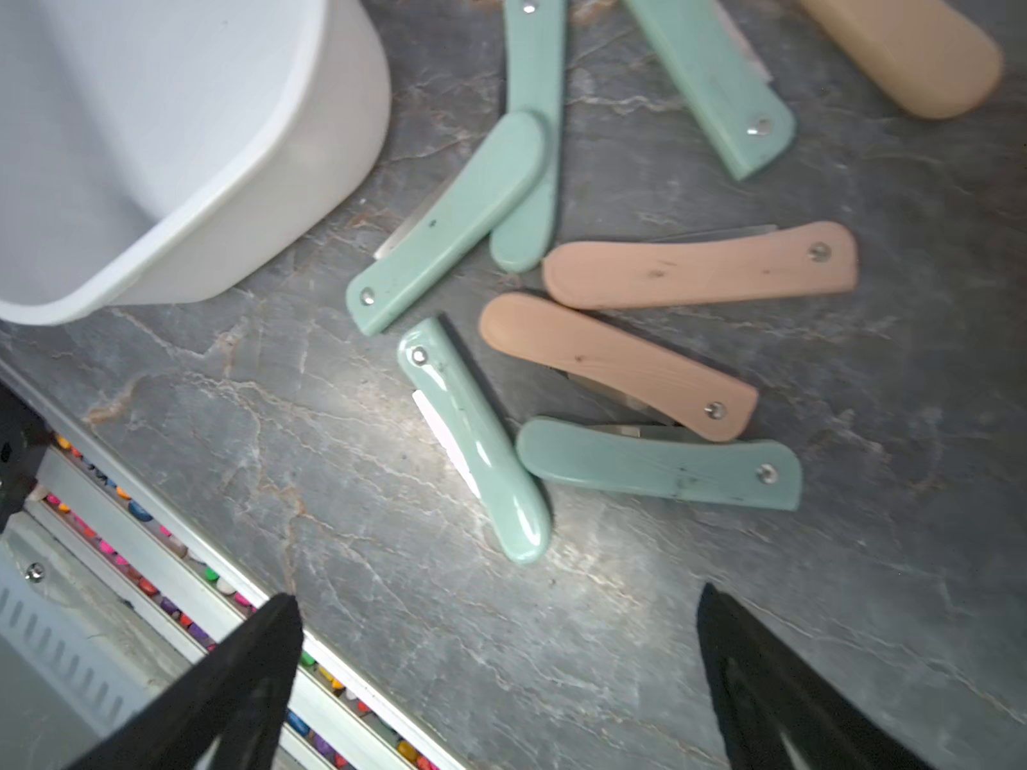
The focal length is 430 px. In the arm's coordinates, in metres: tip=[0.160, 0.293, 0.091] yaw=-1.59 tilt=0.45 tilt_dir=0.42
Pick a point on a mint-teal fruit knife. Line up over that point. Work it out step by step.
Mint-teal fruit knife: pixel (746, 121)
Going straight down, the gripper lands at: (532, 509)
Gap right in the image ≈ 0.068 m
Gap up in the image ≈ 0.125 m
Image right, in the arm's axes = (cos(yaw), sin(yaw)) = (cos(-1.59), sin(-1.59)) = (-0.019, -1.000)
Image up, in the arm's axes = (-sin(yaw), cos(yaw)) = (1.000, -0.019)
Move = gap right × image right + gap up × image up = 0.068 × (-0.019, -1.000) + 0.125 × (1.000, -0.019) = (0.124, -0.070) m
New position = tip + move = (0.160, 0.293) + (0.124, -0.070) = (0.284, 0.223) m
Distance to move = √(0.124² + (-0.070)²) = 0.142 m
Lined up to begin with (within 0.02 m)? 0.142 ≥ 0.02, so no
